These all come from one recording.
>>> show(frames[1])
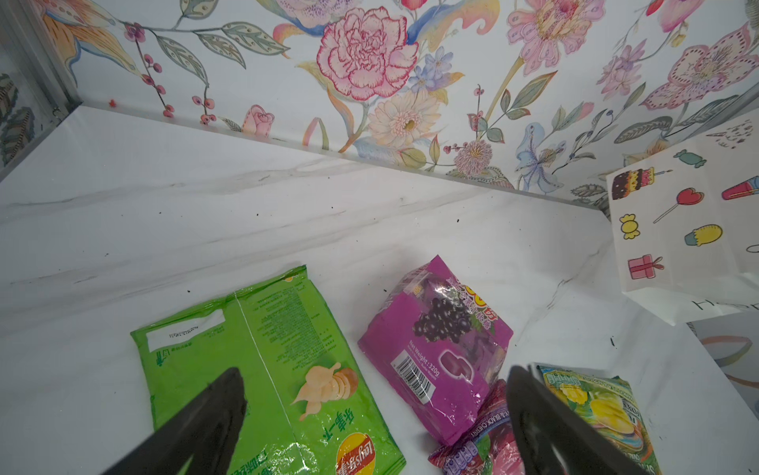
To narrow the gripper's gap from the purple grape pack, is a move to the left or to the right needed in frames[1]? right
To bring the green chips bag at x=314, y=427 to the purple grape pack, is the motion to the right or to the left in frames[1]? right
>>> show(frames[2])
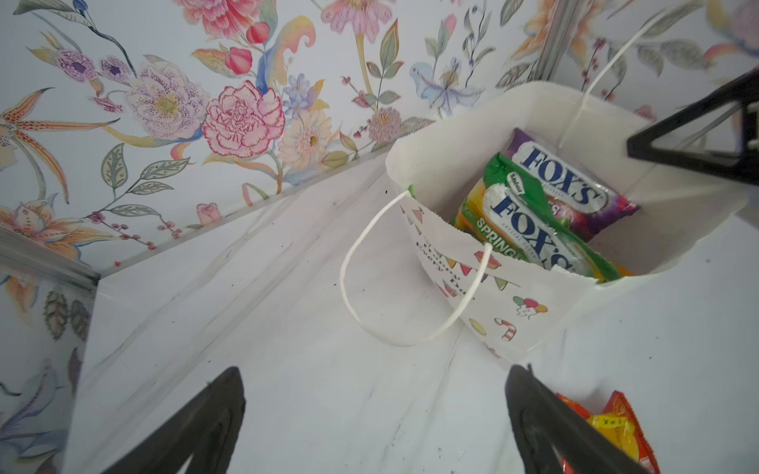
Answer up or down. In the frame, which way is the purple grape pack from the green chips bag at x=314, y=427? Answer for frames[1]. up
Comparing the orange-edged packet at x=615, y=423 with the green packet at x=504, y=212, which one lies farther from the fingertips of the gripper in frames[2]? the orange-edged packet
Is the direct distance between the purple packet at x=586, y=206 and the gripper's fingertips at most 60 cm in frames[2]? yep
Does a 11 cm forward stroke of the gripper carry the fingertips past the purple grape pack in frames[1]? nope
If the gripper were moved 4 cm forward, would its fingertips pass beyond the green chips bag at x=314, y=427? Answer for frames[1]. nope
